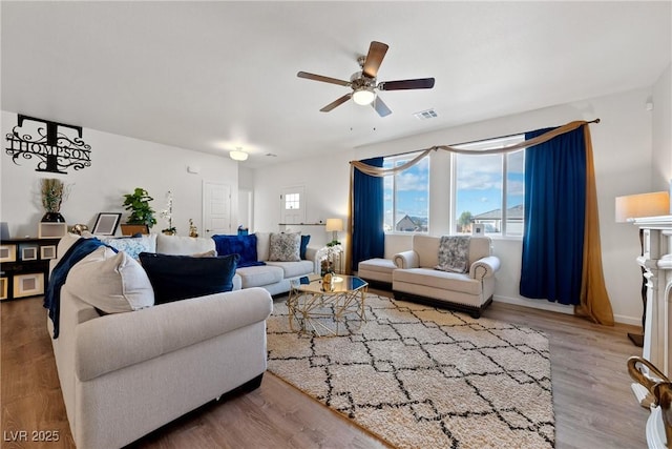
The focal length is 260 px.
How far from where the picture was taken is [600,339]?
256 centimetres

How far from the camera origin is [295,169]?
655 centimetres

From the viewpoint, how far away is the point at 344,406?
1.59 m

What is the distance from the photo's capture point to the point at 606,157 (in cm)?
307

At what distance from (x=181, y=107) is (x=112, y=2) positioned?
1.79m

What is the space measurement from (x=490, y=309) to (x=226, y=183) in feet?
19.5

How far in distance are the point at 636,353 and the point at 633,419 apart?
1.16 m

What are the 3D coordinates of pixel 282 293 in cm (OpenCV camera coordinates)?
(-79, 103, 388)

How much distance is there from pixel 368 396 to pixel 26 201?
18.1ft

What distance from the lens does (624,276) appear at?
2.97 m

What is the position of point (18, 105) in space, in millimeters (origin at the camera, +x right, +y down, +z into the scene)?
(-4293, -1604, 3520)

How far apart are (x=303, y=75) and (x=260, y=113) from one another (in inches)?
70.5

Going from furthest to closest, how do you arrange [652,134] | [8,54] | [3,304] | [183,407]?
[3,304], [652,134], [8,54], [183,407]

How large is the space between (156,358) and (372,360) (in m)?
1.51

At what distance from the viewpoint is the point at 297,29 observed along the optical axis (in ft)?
6.78

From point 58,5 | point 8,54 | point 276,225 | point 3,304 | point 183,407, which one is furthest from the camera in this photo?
point 276,225

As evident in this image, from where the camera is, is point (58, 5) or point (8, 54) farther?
point (8, 54)

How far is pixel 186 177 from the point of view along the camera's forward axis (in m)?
5.64

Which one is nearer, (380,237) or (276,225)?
(380,237)

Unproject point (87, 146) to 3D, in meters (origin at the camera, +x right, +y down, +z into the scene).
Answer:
(-4.19, -1.31, 4.39)

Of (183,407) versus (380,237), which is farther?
(380,237)

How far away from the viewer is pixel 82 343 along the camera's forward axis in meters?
1.06

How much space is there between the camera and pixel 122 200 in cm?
477
